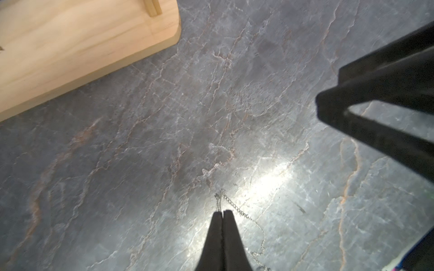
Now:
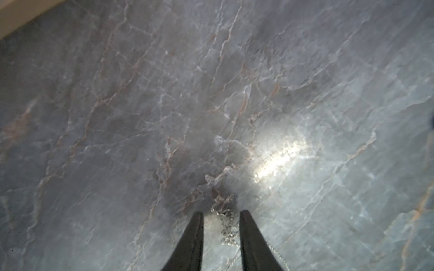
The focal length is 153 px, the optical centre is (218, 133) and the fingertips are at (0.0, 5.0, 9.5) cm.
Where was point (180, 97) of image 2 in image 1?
[188, 119]
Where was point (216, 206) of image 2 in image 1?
[208, 191]
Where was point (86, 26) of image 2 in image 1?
[137, 78]
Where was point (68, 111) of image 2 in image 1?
[118, 126]
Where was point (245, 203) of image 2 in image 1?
[228, 189]
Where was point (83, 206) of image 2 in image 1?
[118, 190]
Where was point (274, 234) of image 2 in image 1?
[249, 213]
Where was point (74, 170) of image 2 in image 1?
[115, 164]
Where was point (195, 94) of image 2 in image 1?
[198, 118]
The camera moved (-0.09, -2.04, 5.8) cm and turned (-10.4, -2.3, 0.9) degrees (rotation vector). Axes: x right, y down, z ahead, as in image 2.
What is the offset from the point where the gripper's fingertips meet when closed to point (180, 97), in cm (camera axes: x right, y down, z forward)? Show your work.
In image 1: (188, 119)
Lens distortion: small, but non-square pixels can throw off triangulation
Estimated depth ≈ 9.3 cm
Right of the camera = (x − centre x) × depth ÷ focal length = (180 − 218) × 9.3 ÷ 153 = -2.3 cm
Down from the camera = (y − centre y) × depth ÷ focal length = (97 − 133) × 9.3 ÷ 153 = -2.2 cm
Offset = (right, down, depth) − fingertips = (-2.3, -2.2, 9.3) − (0.0, 5.0, 9.5) = (-2.3, -7.2, -0.2) cm
Between the fingers? no
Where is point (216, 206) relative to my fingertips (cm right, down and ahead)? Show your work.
In image 1: (208, 191)
Lens distortion: small
Without the rotation = (208, 191) rotated by (10.4, 2.3, -0.9) degrees = (215, 161)
Disparity in y = 161 − 206 = -45 px
Pixels from centre = 161 − 133 = 28 px
Depth = (focal length × move down − pixels from centre × move ahead) ÷ disparity = (153 × (-2.04) − 28 × 5.8) ÷ (-45) = (-312.12 − 162.4) ÷ (-45) = -474.52 ÷ (-45) = 10.5 cm
Right of the camera ≈ -0.2 cm
Down from the camera ≈ 4.7 cm
Offset = (right, down, depth) − fingertips = (-0.2, 4.7, 10.5) − (0.0, 5.0, 9.5) = (-0.2, -0.3, 1.0) cm
Between the fingers? maybe
